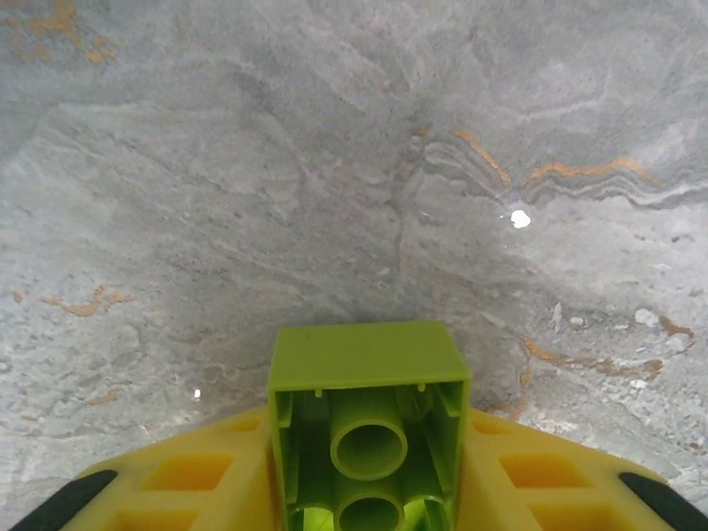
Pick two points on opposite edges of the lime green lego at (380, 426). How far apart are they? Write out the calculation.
Physical size ≈ 3.1 cm
Edges: (272, 426), (462, 426)
Size in the image = 462 − 272 = 190 px
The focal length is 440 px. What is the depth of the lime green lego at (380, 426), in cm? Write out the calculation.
Depth = focal length × physical size / size in the image = 440 × 3.1 / 190 = 7.2 cm
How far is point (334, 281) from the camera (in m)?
0.085
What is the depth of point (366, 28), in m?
0.070
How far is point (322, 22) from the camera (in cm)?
6.9
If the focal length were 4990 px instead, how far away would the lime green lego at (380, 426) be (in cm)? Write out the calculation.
Depth = focal length × physical size / size in the image = 4990 × 3.1 / 190 = 81.4 cm
